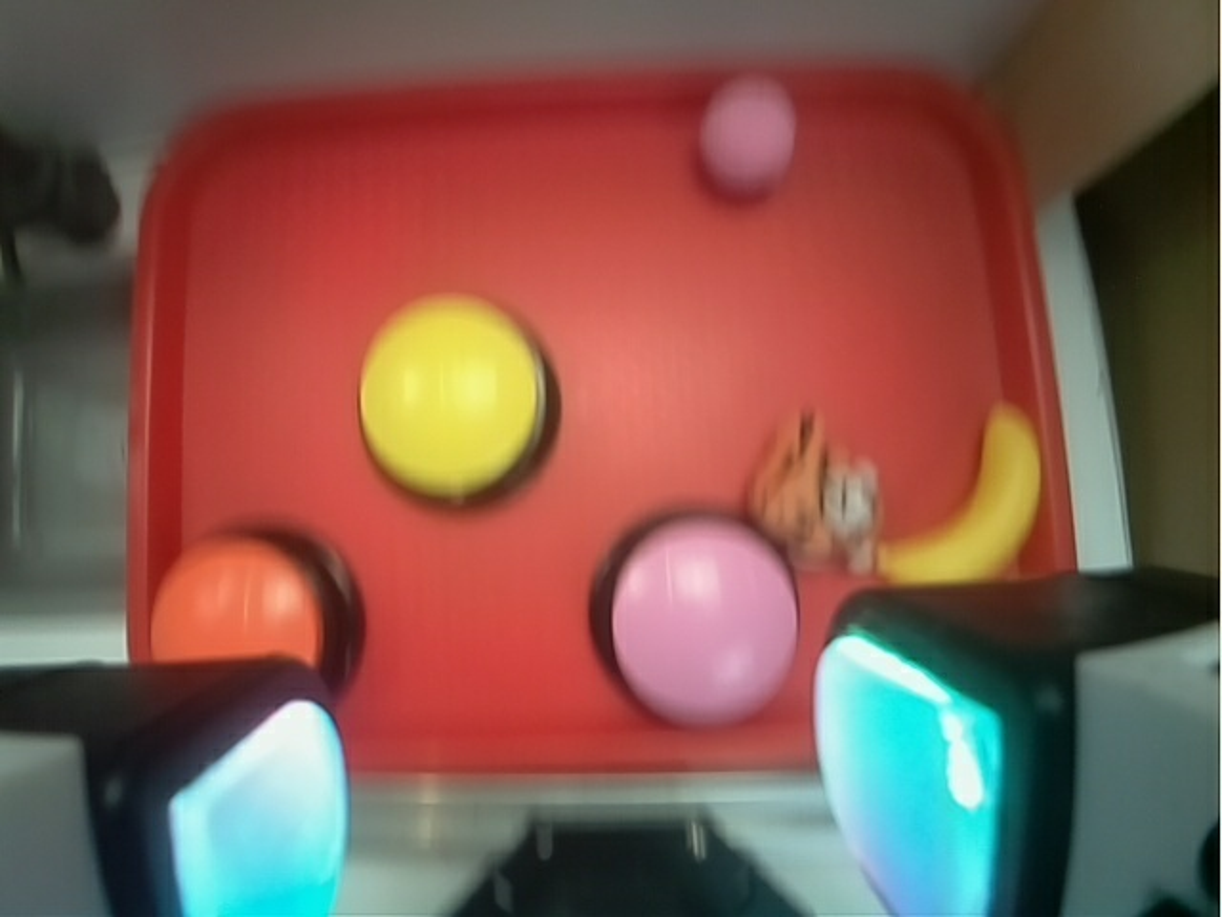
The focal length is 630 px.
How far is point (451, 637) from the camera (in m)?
0.270
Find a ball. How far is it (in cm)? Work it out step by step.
Position in the image: (749, 134)
Opposite edges: (699, 137), (795, 137)
Size in pixels = 795 - 699 = 96 px
Actual size ≈ 4.3 cm
Distance = focal length * actual size / size in pixels = 630 * 4.3 / 96 = 28.2 cm
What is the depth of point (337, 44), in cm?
27.2
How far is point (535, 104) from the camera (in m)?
0.294
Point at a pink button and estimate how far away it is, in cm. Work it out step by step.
Position in the image: (703, 619)
Opposite edges: (704, 518), (704, 726)
Size in pixels = 726 - 518 = 208 px
Actual size ≈ 8.1 cm
Distance = focal length * actual size / size in pixels = 630 * 8.1 / 208 = 24.5 cm
